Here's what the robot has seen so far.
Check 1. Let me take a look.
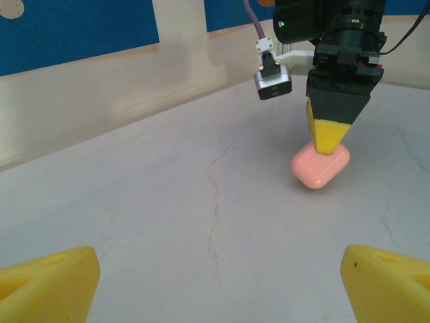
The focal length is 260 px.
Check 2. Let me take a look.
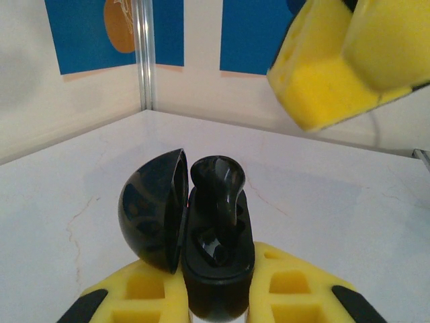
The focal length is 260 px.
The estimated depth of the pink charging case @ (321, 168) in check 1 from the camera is 27.9 centimeters.
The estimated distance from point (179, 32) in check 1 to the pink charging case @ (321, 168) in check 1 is 43.5 centimeters.
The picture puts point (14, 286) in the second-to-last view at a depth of 6.6 centimeters.
